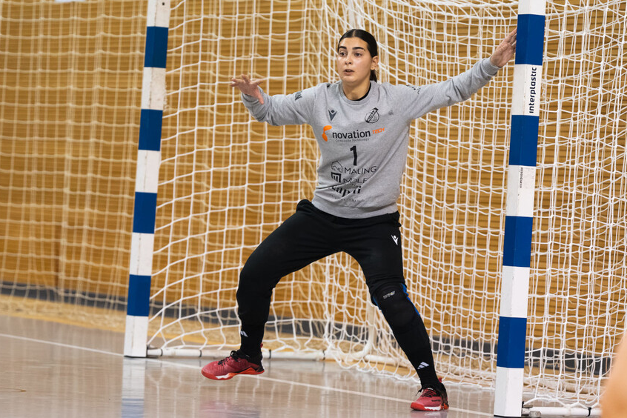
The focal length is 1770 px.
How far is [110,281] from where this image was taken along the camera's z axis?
54.5ft

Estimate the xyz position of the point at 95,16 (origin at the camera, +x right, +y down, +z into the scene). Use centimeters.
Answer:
(-211, -186, 1703)

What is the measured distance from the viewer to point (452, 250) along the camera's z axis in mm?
10774

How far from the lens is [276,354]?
446 inches

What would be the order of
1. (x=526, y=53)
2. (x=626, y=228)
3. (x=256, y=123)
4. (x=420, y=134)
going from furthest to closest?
(x=256, y=123), (x=420, y=134), (x=626, y=228), (x=526, y=53)

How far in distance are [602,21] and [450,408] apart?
2.85 metres

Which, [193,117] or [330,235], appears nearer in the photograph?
[330,235]

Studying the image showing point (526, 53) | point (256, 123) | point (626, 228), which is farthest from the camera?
point (256, 123)

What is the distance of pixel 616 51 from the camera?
10.7 m

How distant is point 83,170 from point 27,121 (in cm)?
97

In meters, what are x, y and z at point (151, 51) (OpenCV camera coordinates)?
(-0.97, -0.94, 10.53)

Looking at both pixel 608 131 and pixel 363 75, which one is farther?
pixel 608 131

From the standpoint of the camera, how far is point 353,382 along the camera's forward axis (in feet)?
33.0

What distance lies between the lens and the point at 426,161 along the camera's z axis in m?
10.9

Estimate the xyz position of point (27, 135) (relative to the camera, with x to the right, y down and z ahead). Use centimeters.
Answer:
(-288, -74, 1783)

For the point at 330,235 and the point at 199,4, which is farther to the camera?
the point at 199,4

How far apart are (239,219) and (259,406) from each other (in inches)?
278

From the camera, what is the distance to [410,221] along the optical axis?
1134 cm

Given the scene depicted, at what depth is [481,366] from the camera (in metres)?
11.0

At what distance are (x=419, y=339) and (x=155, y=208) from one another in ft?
9.34

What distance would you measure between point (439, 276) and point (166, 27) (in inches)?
113

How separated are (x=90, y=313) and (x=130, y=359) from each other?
4854mm

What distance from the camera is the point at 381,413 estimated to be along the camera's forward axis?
8172mm
